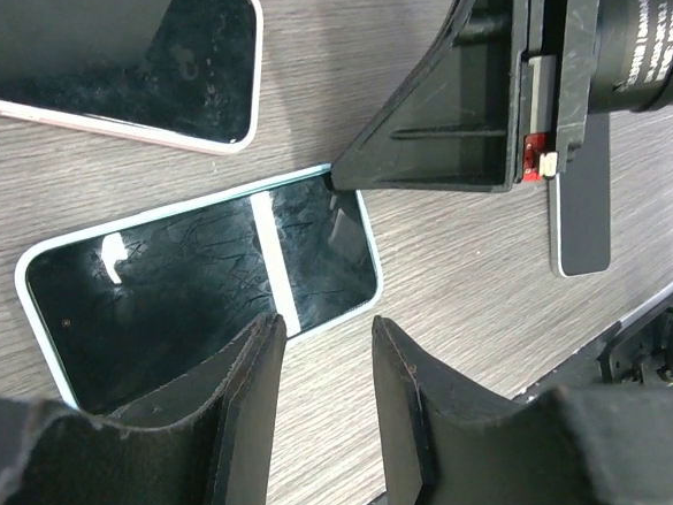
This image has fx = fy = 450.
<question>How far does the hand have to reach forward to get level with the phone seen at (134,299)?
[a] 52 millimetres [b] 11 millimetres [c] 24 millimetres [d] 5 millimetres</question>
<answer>c</answer>
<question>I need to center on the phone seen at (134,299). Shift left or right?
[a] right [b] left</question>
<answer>b</answer>
